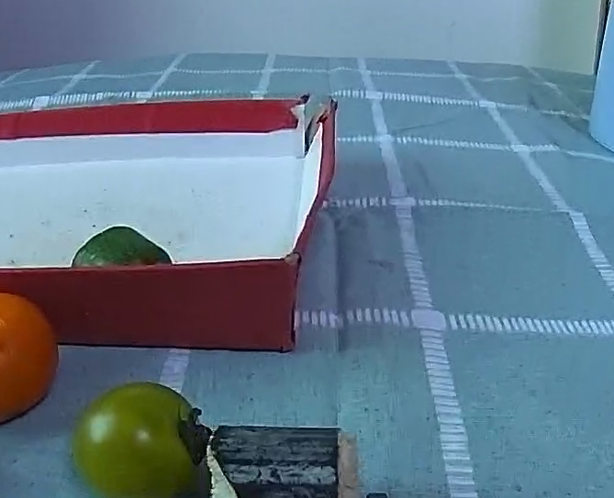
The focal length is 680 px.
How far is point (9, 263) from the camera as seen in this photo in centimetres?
29.2

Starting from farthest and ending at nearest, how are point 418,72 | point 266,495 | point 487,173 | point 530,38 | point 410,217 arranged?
point 530,38
point 418,72
point 487,173
point 410,217
point 266,495

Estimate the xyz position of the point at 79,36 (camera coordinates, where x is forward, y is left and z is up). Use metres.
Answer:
(1.267, 0.441, 0.432)

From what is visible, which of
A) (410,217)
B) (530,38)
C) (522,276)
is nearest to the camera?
(522,276)

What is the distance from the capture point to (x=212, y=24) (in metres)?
1.194

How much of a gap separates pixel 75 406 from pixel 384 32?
102.5cm

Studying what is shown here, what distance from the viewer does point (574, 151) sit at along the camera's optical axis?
44.9 centimetres

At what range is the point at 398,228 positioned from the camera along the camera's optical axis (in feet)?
1.064

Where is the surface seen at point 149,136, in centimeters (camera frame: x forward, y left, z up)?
(39.3, 9.1, 6.7)

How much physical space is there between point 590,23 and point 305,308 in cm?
96.1

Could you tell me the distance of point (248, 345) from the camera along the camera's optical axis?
234 mm

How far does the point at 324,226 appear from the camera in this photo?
324 mm

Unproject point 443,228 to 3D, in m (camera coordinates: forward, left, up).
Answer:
(0.325, -0.065, 0.010)

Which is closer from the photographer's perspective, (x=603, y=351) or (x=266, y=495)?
(x=266, y=495)

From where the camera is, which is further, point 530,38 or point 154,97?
point 530,38

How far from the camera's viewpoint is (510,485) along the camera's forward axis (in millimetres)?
180

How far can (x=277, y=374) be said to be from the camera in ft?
0.736

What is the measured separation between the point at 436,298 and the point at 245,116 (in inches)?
6.97

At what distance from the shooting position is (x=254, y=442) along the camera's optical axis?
135 mm

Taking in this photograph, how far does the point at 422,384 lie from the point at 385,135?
263 mm

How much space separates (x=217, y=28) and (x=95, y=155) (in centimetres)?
87.3

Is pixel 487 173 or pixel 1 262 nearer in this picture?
pixel 1 262

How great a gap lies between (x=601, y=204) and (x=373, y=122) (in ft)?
0.566
